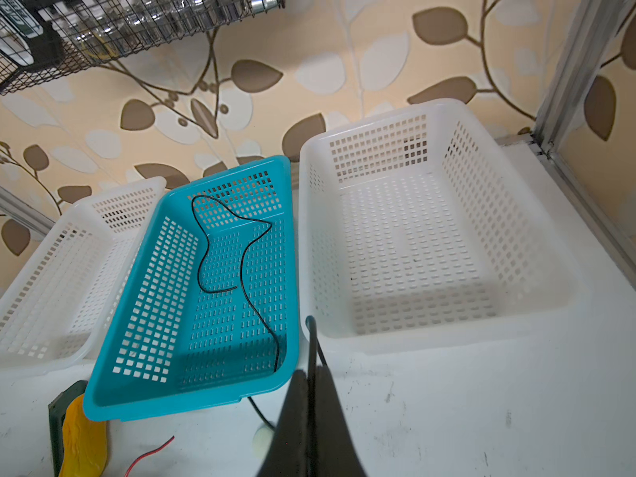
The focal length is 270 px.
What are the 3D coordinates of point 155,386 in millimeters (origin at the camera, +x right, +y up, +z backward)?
(-225, -191, -366)

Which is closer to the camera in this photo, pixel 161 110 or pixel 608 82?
pixel 608 82

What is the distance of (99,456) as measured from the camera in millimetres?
348

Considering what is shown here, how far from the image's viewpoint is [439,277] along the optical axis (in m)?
0.373

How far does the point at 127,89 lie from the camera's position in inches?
17.55

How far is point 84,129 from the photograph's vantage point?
1.651 feet

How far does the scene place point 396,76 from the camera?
43.1 cm

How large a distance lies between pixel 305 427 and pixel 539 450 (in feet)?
1.053

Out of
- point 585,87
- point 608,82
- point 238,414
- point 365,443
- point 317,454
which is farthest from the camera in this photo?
point 585,87

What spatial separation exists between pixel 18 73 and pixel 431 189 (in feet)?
1.916

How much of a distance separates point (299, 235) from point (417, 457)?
0.841 ft

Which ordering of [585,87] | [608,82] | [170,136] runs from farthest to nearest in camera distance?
1. [170,136]
2. [585,87]
3. [608,82]

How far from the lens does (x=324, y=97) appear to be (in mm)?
458

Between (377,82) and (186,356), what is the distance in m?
0.512

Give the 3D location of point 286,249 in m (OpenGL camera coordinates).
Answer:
(-0.040, -0.012, -0.342)

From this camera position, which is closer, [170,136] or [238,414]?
[238,414]

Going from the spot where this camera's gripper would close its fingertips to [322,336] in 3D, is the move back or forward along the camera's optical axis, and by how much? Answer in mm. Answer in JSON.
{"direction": "forward", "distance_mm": 174}

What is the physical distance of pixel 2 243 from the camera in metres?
0.642

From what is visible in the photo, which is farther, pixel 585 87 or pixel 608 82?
pixel 585 87

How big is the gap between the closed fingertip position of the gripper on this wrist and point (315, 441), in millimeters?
29

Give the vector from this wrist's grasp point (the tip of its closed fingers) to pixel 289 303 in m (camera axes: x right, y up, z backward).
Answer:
(-0.027, -0.019, -0.203)

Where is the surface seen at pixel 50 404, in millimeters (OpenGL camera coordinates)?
(-417, -241, -410)

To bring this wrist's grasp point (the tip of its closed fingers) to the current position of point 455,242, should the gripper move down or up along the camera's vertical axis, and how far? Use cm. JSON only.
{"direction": "up", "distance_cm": 4.3}

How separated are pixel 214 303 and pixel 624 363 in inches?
20.28

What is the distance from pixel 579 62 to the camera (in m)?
0.391

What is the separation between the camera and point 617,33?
0.355 meters

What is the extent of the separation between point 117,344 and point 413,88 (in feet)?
1.854
